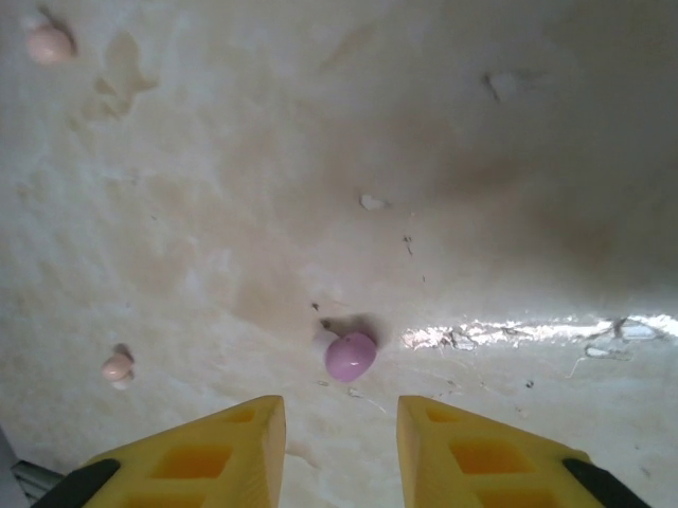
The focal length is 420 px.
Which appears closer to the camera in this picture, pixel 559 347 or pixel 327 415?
pixel 559 347

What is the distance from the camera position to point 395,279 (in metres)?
0.142

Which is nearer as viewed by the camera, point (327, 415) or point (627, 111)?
point (627, 111)

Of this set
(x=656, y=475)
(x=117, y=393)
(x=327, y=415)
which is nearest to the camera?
(x=656, y=475)

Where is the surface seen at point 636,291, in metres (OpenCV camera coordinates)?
(0.075, 0.008, 0.105)

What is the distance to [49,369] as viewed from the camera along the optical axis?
359 millimetres

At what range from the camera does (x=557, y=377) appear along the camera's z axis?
0.123 metres

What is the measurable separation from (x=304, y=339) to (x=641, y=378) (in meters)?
0.115

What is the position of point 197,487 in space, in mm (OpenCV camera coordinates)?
(-20, 32, 58)

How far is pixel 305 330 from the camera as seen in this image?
0.173 metres

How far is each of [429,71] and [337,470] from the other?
17.3 centimetres

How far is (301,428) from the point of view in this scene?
0.197 m

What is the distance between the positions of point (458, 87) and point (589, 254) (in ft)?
0.183

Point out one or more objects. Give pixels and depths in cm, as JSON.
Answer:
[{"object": "purple earbud", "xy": [351, 357], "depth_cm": 14.8}, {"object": "table", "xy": [510, 159], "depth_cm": 11.0}]

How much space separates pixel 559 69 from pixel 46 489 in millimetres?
669

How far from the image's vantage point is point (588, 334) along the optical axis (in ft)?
0.376

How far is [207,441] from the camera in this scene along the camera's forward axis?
0.231ft

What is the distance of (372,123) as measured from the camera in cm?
12.7
